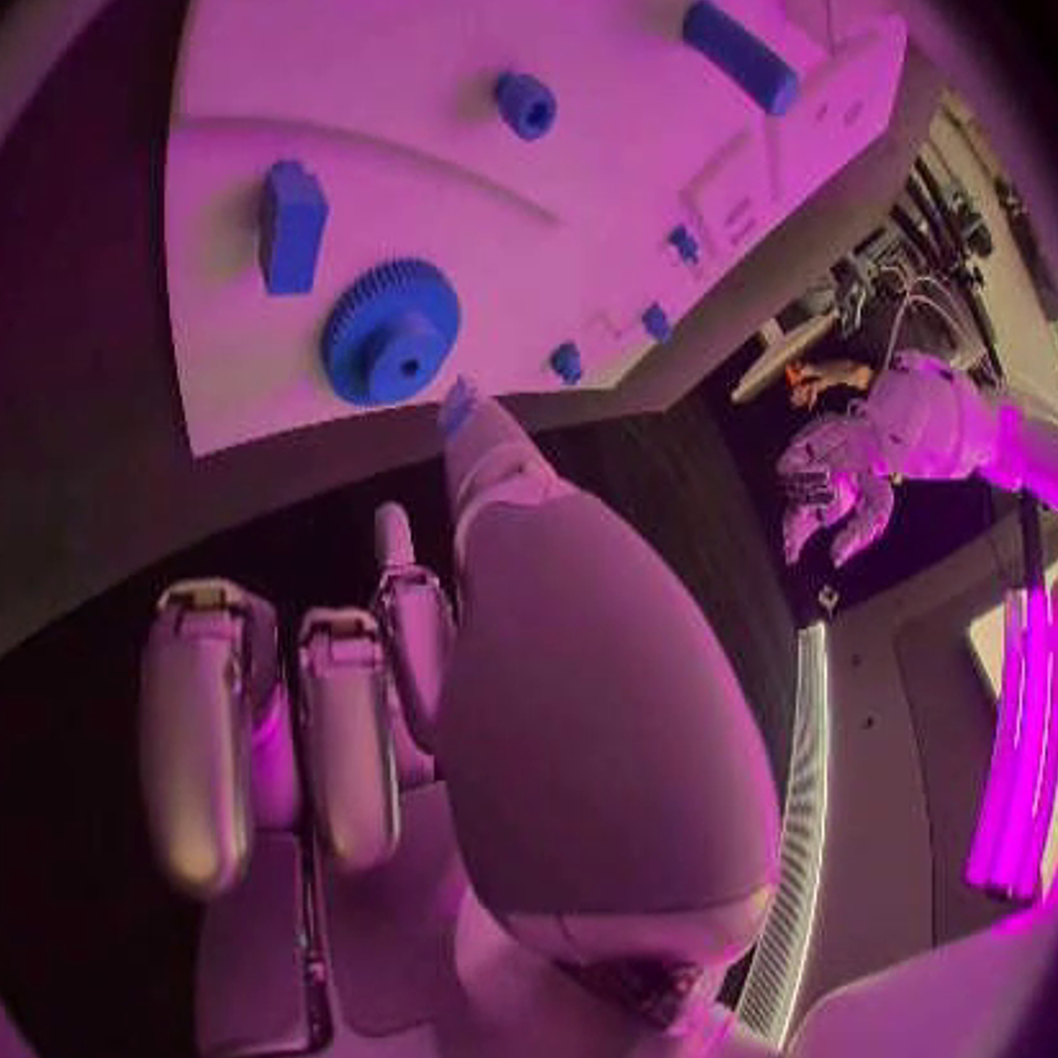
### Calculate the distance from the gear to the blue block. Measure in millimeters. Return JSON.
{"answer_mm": 61}

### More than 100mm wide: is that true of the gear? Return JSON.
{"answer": false}

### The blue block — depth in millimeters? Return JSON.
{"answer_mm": 56}

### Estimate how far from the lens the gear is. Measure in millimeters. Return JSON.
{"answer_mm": 116}

